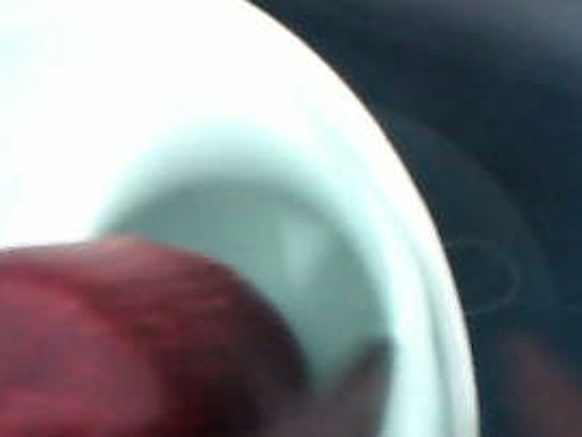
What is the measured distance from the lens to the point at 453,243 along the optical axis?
0.520ft

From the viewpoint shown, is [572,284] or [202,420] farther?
[572,284]

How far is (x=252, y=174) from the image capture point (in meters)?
0.154

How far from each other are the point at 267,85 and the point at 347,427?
0.055 metres

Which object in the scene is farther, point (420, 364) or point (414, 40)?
point (414, 40)

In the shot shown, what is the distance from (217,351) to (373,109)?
2.12 inches

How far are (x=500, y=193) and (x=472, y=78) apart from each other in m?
0.020

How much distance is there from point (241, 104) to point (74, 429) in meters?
0.052

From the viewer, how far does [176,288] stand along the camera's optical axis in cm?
13.4

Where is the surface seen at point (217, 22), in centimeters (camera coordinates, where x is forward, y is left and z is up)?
(12.8, 1.0, 2.6)

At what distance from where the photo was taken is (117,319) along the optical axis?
12.3cm

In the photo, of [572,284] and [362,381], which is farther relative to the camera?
[572,284]

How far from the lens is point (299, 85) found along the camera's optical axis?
0.403 feet

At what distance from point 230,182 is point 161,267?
2.4cm

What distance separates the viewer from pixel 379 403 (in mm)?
106

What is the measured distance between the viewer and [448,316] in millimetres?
106

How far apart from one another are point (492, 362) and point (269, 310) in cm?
3.7

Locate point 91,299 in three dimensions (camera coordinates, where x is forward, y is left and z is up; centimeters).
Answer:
(12.4, 2.3, -1.0)

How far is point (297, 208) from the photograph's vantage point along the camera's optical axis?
6.00 inches

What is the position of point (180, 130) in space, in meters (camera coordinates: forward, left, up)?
(0.154, 0.017, 0.014)

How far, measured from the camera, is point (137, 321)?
0.124m
